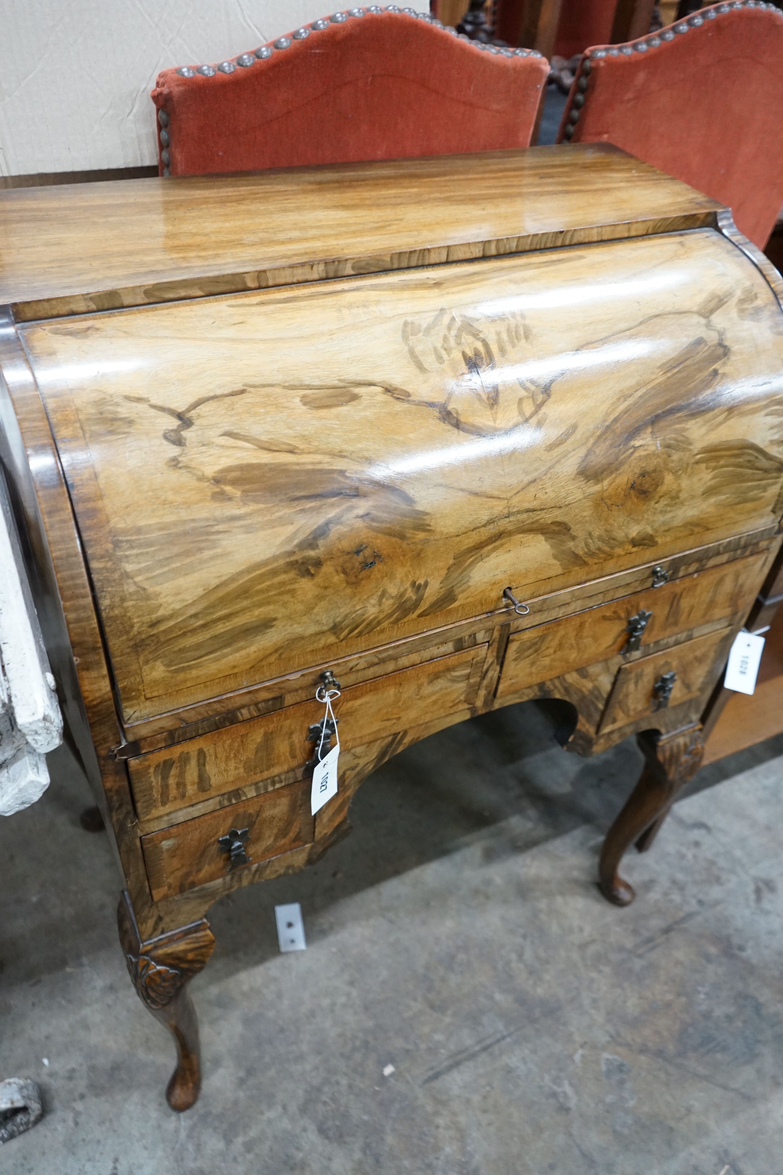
What distance is the drawer front at [290, 733] from the camera at? No need to be exact.
=> I'd estimate 1071 mm.
Is the white auction tag at [324, 780] nearer the camera than the red upholstered chair back at [349, 96], or is it the reverse?
=> Going with the white auction tag.
how long the red upholstered chair back at [349, 96] in real life
No need to be exact.
=> Approximately 438 mm.
Could you tell me how long the white auction tag at [324, 780] is in the real world? No need to be exact.
=> 73 mm or so.
How far is the red upholstered chair back at [349, 96] located from the drawer front at [290, 733]? No need to be exact.
=> I get 730 mm.
